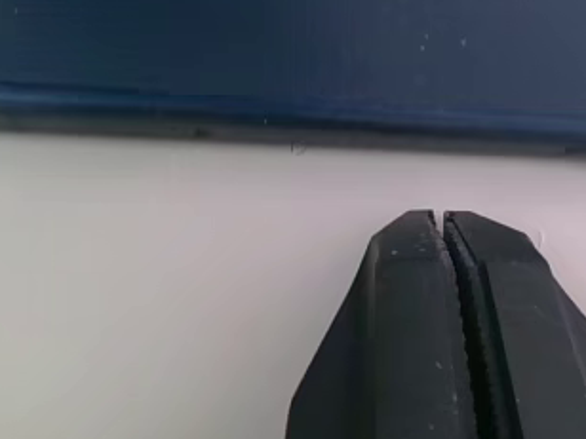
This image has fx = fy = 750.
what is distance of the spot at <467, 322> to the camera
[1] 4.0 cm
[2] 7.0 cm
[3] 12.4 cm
2
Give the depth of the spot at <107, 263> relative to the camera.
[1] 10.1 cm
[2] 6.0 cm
1
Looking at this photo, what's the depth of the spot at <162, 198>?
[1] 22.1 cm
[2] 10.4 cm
2
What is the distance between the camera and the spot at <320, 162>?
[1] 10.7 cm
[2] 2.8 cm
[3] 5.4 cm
1
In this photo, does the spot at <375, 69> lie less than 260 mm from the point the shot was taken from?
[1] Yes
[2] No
1
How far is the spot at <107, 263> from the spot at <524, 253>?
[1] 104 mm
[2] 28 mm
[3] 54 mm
3
